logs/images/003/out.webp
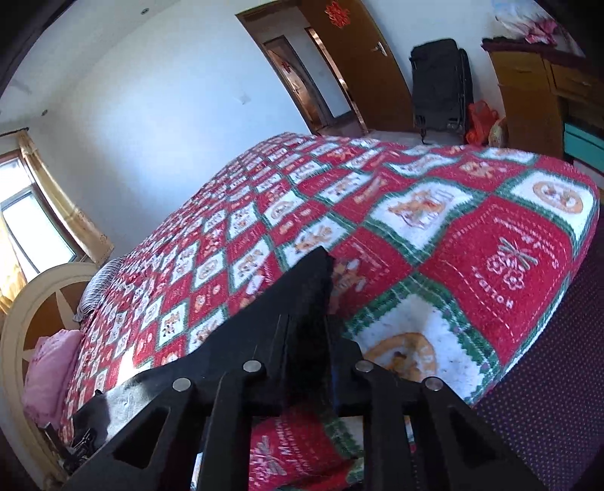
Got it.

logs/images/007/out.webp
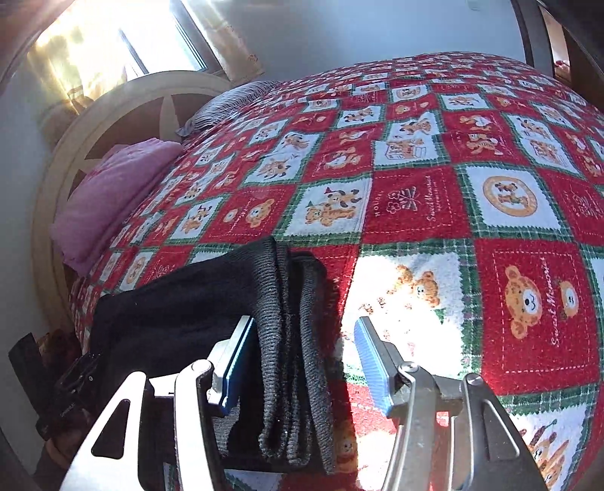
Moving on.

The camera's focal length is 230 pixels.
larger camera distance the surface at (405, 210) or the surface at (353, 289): The surface at (405, 210).
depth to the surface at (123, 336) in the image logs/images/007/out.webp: 0.17 m.
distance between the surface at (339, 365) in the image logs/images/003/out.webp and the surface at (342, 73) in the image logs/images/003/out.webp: 3.13 m.
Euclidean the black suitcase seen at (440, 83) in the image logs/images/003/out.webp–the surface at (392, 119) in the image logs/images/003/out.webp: 1.01 m.
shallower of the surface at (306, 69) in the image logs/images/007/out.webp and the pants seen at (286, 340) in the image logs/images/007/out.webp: The pants seen at (286, 340) in the image logs/images/007/out.webp.
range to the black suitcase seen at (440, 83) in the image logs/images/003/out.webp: 1.14 m.
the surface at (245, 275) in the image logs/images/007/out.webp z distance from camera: 0.14 m.
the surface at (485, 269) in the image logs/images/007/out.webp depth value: 0.11 m.
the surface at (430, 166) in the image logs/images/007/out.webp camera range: 0.19 m.
